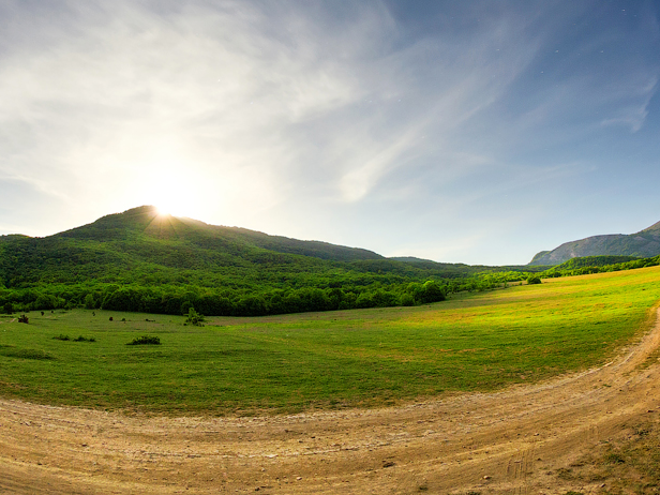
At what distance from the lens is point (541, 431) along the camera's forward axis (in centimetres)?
1639

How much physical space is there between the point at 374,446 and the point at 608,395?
39.6 ft

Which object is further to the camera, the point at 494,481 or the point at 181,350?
the point at 181,350

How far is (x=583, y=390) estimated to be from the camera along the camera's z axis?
2141 cm

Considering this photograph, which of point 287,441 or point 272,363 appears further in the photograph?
point 272,363

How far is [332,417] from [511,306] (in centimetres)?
6106

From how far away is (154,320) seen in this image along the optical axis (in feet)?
233

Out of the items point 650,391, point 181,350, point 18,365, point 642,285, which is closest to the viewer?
point 650,391

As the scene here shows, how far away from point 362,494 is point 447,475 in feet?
9.43

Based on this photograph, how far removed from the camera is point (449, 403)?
2019 centimetres

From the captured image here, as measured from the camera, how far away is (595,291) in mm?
77746

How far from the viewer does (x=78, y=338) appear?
39.0 m

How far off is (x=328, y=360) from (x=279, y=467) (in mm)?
17873

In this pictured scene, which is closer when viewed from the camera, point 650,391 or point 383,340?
point 650,391

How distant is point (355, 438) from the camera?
51.8 feet

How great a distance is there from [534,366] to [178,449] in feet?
73.6

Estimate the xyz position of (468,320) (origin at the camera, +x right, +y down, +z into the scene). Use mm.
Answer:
(18129, 9947, 57490)

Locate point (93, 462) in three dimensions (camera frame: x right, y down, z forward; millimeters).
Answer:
(-8303, 7404, 12699)

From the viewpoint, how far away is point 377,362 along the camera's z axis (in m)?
30.1

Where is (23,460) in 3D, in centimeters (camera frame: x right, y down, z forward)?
(-1069, 733, 1230)

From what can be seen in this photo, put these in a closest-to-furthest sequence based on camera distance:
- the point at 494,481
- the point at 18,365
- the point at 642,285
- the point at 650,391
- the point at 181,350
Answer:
the point at 494,481 < the point at 650,391 < the point at 18,365 < the point at 181,350 < the point at 642,285

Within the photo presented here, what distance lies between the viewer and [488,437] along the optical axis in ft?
52.1

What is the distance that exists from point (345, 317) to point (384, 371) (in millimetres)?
50716
